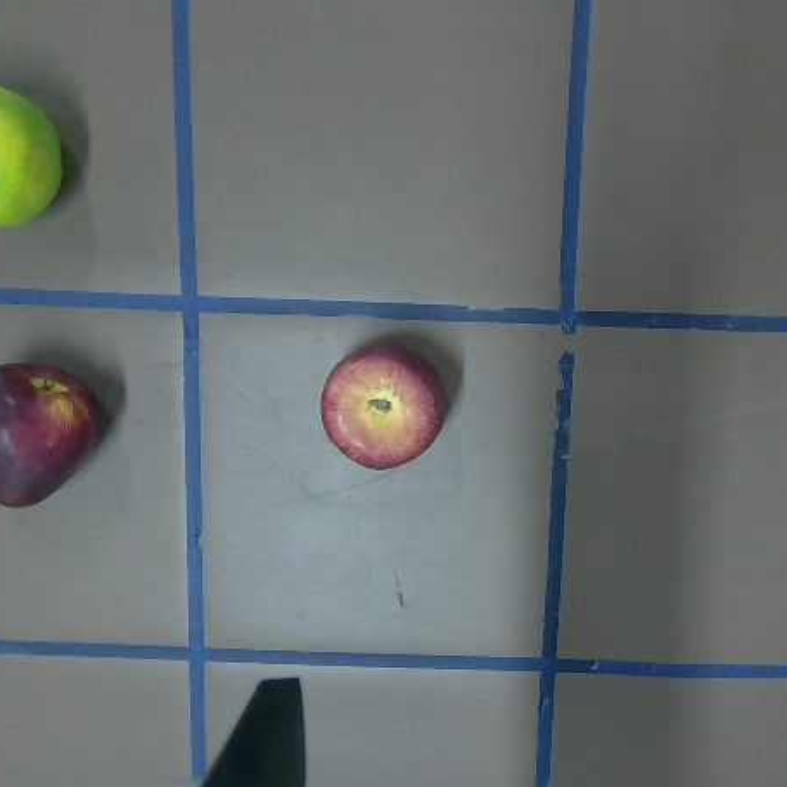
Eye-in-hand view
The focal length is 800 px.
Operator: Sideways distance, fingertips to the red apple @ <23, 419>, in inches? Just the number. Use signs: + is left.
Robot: 11
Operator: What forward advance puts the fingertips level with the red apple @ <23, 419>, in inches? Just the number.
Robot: 12
